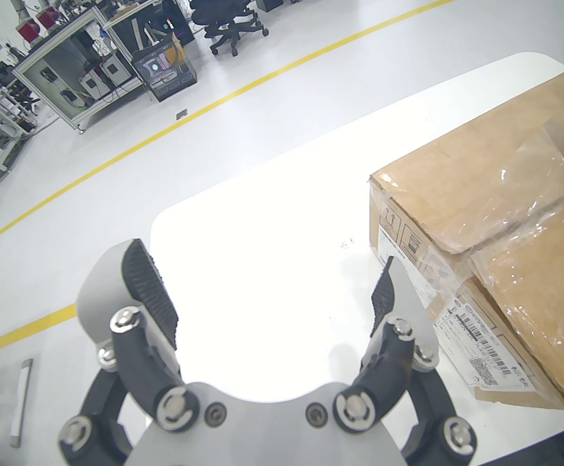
If you stretched a string from point x=153, y=242 straight to point x=139, y=144, how long would it be? Answer in inches. Just the number.

81.9

Let me know the depth of point x=153, y=242. Answer in inches. Just the number.

21.7

I need the actual distance from point x=445, y=262 to point x=484, y=341, not the on-screen one. Answer in inches. Just the number.

3.2

Under 20 inches from the camera, point x=484, y=341? Yes or no?

yes

What distance is there between point x=427, y=58 and point x=411, y=43? Answer in inches. Just the number.

9.6

closer one? point x=445, y=262 / point x=427, y=58

point x=445, y=262

